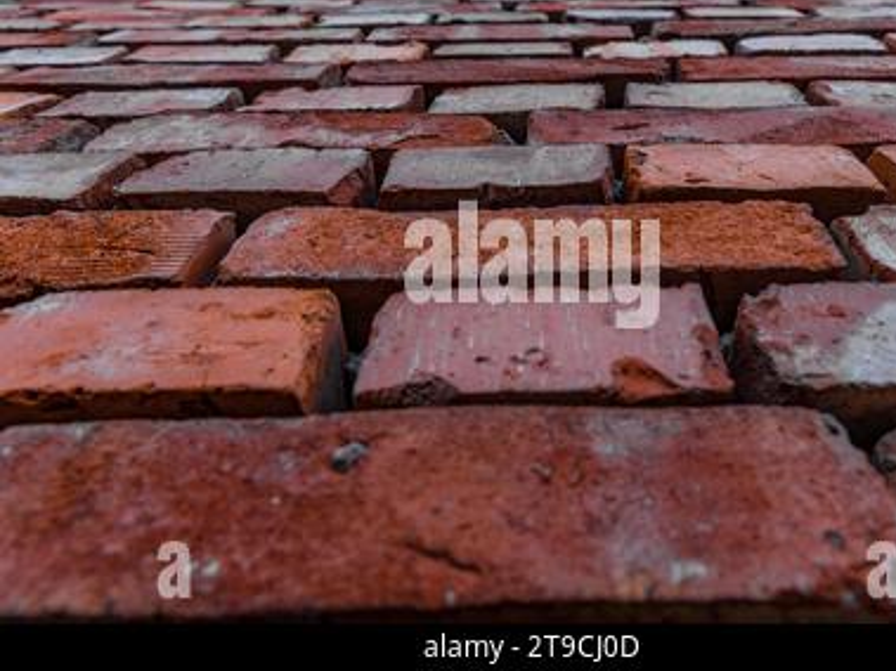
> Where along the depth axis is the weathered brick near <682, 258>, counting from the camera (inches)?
17.5 in
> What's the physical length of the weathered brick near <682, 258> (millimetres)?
235 mm
